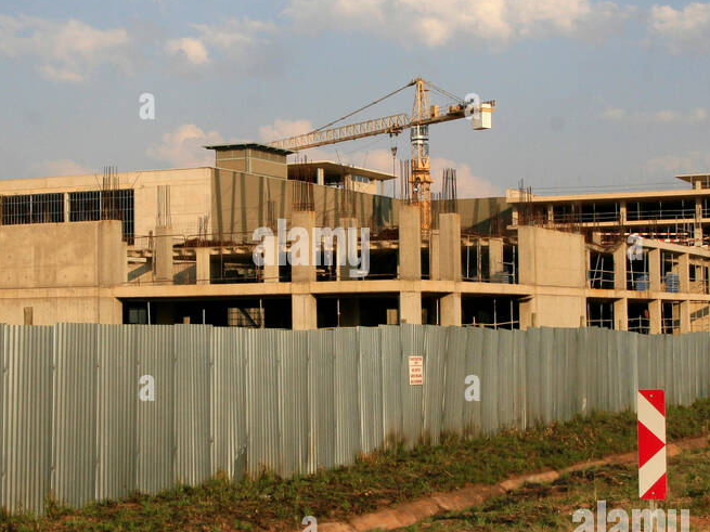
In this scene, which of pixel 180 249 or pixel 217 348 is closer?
pixel 217 348

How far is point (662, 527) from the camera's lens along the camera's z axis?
1159cm

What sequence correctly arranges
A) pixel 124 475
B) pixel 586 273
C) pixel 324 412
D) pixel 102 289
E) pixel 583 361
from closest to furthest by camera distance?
pixel 124 475 < pixel 324 412 < pixel 583 361 < pixel 102 289 < pixel 586 273

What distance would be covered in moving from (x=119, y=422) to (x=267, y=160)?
5344 cm

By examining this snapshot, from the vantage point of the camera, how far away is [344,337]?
17419 millimetres

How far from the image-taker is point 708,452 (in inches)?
797

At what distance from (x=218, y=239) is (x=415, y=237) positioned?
10.9 m

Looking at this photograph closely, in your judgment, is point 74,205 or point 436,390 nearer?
point 436,390

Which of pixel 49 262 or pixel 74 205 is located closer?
pixel 49 262

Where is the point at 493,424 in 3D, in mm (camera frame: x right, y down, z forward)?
(2626, 3003, 21258)

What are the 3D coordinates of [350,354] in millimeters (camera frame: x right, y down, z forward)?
(-70, 1401, 17602)

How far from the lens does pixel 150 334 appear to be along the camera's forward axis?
45.9 feet

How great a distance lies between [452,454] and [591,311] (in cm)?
4637

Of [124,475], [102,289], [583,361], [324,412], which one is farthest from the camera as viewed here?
[102,289]

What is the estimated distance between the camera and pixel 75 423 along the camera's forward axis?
12.8 metres

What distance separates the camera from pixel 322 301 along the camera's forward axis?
1989 inches

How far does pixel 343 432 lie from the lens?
17.3 meters

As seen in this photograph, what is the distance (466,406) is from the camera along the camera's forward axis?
20.4 metres

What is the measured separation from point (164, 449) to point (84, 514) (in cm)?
179

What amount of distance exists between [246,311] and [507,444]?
106 feet

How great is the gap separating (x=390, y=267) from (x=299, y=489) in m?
39.2

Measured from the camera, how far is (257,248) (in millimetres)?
48104

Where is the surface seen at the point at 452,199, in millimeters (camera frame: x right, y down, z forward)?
(4529, -3067, 52460)
